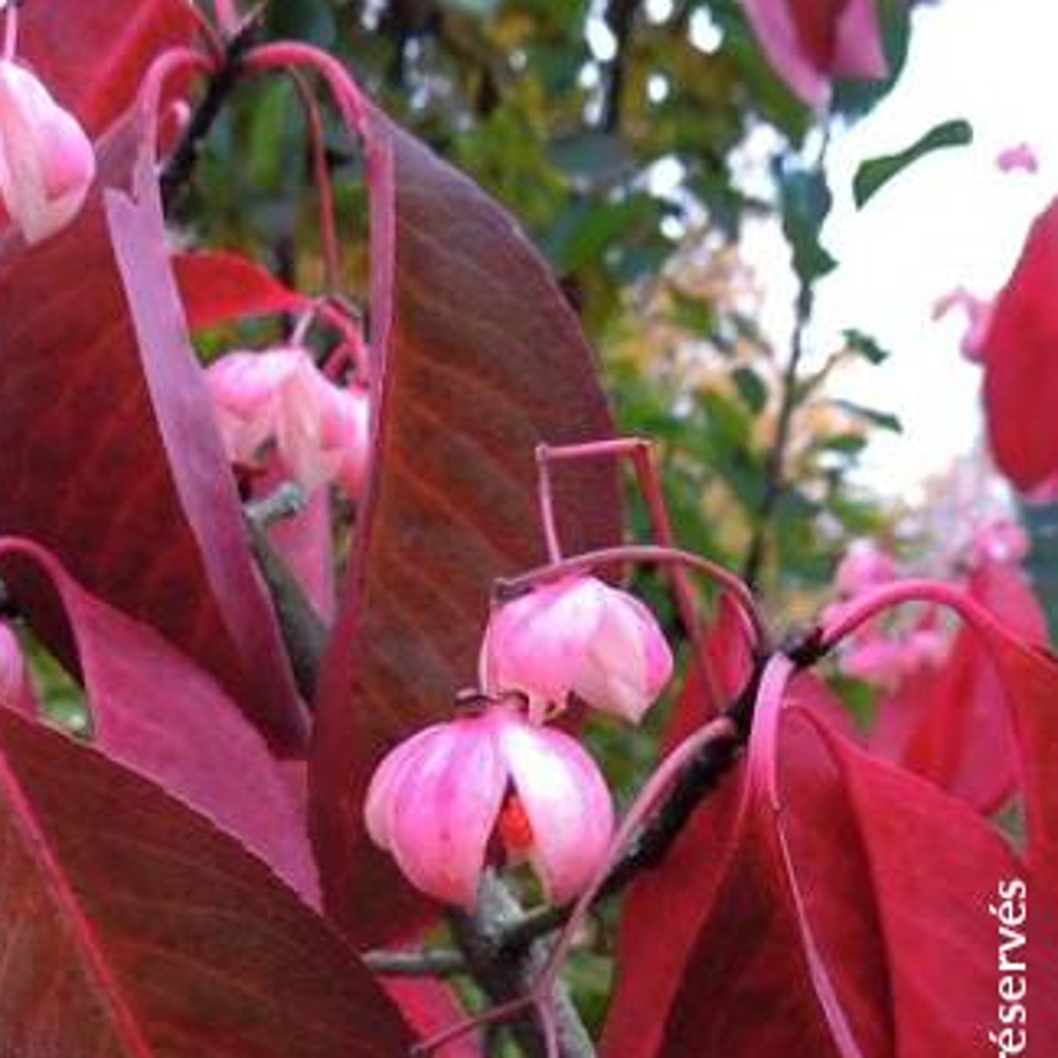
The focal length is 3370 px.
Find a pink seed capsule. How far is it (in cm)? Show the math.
Pixel: (491, 804)
Opposite edges: (367, 801), (612, 811)
Apparent size = sqrt((612 - 367)**2 + (811 - 801)**2) = 245 px
True size ~ 1.8 cm
Depth = focal length * true size / apparent size = 3370 * 1.8 / 245 = 24.8 cm
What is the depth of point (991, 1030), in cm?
25.6
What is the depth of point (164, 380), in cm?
26.6
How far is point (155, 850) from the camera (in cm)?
24.4
